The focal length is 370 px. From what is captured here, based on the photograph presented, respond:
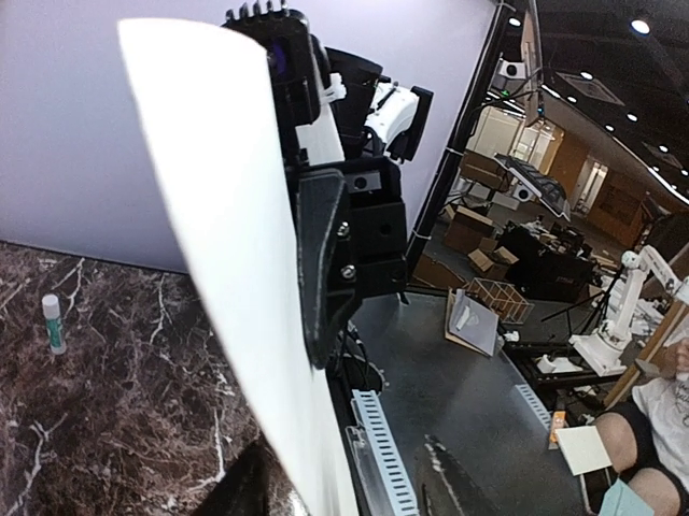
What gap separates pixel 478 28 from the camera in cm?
61.7

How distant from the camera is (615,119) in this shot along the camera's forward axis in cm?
382.9

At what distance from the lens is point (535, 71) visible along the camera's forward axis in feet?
1.674

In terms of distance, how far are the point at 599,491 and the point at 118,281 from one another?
3.061 feet

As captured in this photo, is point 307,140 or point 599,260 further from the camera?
point 599,260

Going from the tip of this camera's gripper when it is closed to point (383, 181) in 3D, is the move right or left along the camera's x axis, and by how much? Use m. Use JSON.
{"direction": "right", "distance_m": 0.021}

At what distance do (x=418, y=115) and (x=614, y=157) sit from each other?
5.262 meters

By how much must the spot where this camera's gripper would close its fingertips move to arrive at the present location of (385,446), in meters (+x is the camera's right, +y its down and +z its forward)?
(0.067, 0.205, 0.372)

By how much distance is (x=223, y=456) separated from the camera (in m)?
0.383

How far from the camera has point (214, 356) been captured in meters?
0.524

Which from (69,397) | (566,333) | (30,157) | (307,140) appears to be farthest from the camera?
(566,333)

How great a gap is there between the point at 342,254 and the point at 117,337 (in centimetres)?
47.4

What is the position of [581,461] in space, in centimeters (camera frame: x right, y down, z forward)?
(43.6, 35.8, 48.5)

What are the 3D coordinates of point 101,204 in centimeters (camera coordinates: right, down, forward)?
(-47.2, -11.1, 64.0)

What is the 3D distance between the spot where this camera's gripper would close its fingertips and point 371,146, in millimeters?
278

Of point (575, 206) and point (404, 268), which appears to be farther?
point (575, 206)

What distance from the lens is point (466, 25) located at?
2.003 feet

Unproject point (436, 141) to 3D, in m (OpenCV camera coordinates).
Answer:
(0.212, -0.248, 0.729)

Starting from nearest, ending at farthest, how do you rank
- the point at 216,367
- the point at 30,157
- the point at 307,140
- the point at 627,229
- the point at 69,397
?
the point at 307,140 → the point at 69,397 → the point at 216,367 → the point at 30,157 → the point at 627,229

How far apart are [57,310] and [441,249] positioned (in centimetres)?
351.5

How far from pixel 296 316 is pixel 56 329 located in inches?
18.24

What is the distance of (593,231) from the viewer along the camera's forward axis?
4072mm

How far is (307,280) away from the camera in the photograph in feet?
0.393

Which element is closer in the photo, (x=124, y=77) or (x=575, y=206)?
(x=124, y=77)

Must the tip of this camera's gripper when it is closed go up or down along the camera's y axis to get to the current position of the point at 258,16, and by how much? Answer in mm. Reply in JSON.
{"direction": "up", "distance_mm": 142}

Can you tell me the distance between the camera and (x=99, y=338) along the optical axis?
0.465m

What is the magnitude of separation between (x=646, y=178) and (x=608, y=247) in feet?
4.030
